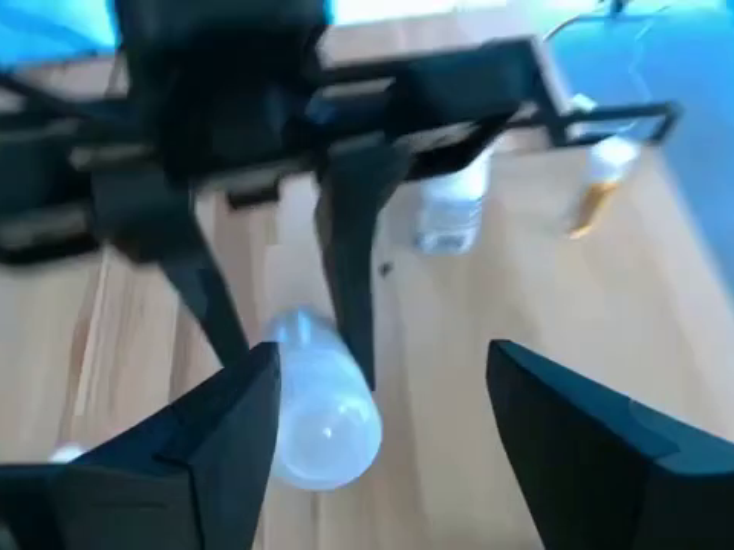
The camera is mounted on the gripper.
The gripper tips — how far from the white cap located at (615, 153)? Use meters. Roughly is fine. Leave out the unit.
0.22
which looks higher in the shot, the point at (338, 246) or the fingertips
the point at (338, 246)
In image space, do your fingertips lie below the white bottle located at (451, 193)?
yes
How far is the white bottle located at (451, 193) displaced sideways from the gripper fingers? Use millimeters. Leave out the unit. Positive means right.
+46
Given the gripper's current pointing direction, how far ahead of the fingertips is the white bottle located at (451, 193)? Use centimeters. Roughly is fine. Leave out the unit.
17
